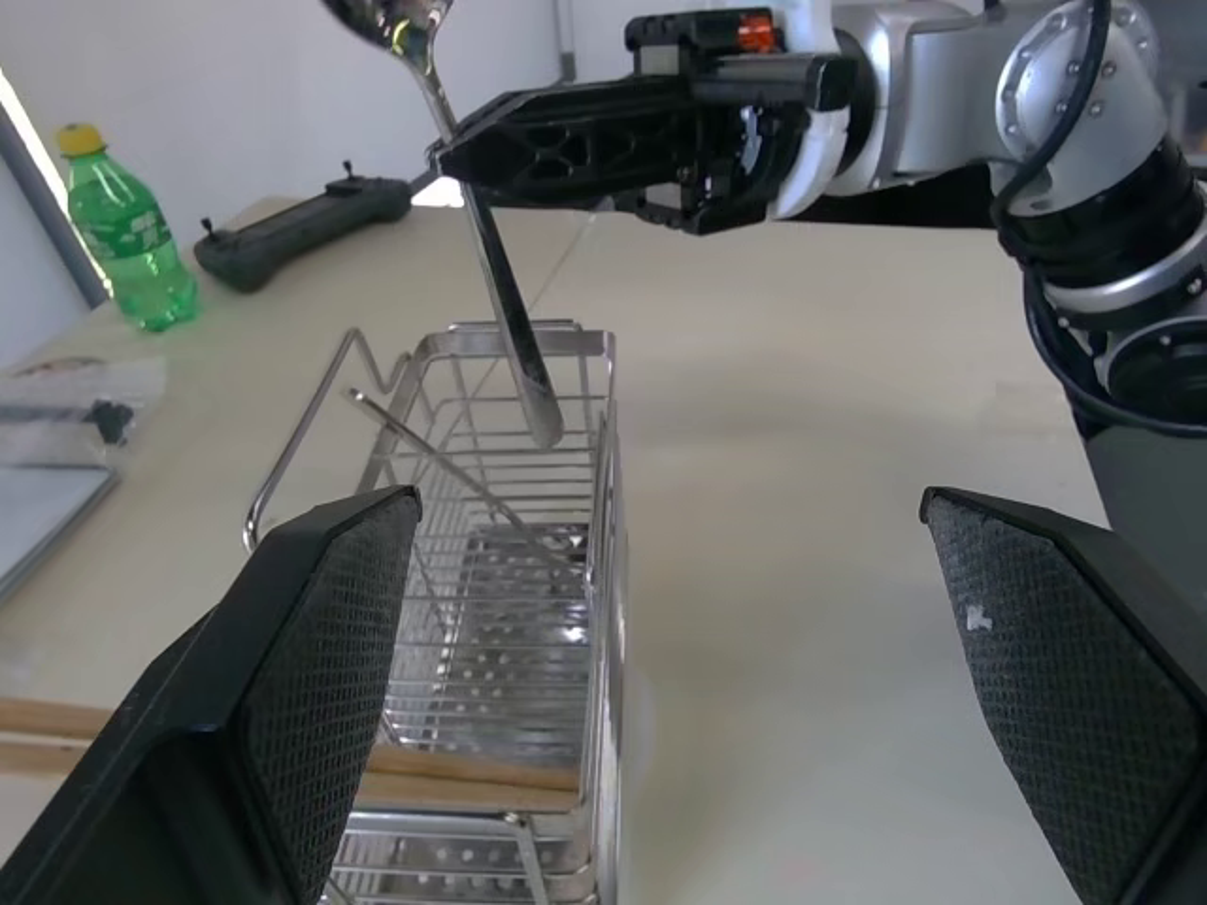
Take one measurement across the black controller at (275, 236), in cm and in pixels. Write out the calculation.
Real size ≈ 21.8 cm
Edges: (202, 267), (409, 181)
Size in pixels = sqrt((409 - 202)^2 + (267 - 181)^2) = 224 px
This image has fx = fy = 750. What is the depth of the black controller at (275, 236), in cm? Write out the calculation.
Depth = focal length * real size / size in pixels = 750 * 21.8 / 224 = 73.0 cm
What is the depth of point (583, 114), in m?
0.200
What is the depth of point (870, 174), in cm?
24.3
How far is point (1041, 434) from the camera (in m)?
0.450
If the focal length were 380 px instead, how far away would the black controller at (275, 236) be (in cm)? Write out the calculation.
Depth = focal length * real size / size in pixels = 380 * 21.8 / 224 = 37.0 cm
